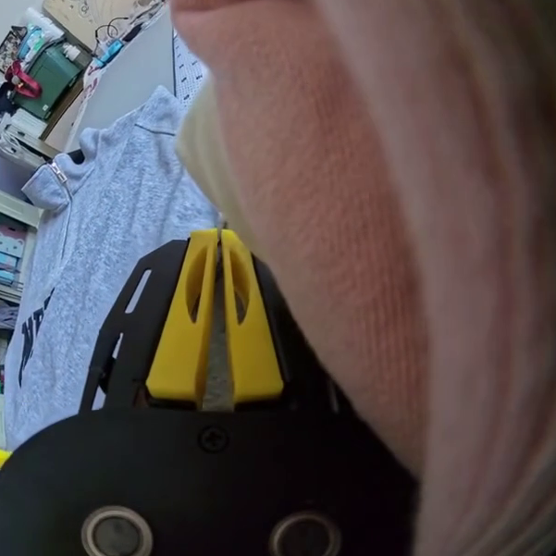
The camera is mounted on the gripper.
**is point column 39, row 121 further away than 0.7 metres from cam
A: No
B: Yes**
B

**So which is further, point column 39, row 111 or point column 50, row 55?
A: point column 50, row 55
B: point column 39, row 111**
B

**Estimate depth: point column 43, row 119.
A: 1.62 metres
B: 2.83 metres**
A

